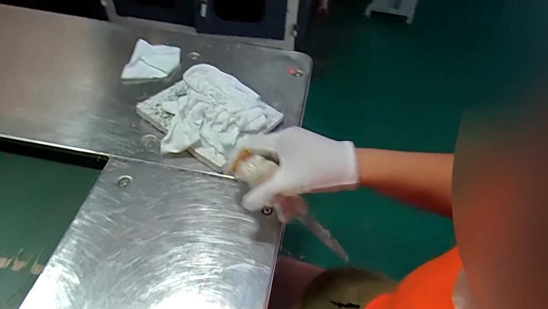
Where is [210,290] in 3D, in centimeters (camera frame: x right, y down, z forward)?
(-6.6, 14.1, 37.9)

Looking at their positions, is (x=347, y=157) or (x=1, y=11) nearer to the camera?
(x=347, y=157)

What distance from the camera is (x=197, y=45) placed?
24.13 inches

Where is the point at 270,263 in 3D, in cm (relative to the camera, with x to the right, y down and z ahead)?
(-0.4, 11.8, 39.4)

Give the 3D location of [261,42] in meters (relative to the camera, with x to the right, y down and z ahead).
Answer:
(-0.061, -0.540, 1.754)

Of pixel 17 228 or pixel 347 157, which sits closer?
pixel 347 157

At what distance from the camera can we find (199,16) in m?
1.623

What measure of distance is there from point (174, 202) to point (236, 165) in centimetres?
10.8

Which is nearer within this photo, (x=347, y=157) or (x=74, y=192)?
(x=347, y=157)

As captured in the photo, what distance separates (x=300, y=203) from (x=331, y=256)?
88.6cm

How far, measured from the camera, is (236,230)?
16.50 inches

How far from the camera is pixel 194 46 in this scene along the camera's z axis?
61.4cm

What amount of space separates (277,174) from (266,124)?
15.2 centimetres

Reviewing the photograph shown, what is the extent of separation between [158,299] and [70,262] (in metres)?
0.103

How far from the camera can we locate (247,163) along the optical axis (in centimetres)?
37.8

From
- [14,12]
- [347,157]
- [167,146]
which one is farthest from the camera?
[14,12]

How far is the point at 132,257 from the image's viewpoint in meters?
0.389

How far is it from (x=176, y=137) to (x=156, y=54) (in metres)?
0.203

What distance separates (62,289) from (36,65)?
23.53 inches

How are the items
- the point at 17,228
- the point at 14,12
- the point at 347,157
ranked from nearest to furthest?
the point at 347,157, the point at 14,12, the point at 17,228

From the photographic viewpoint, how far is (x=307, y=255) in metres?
1.212

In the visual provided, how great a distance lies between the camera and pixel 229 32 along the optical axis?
166.8 cm

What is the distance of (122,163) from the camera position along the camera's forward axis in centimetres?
46.9
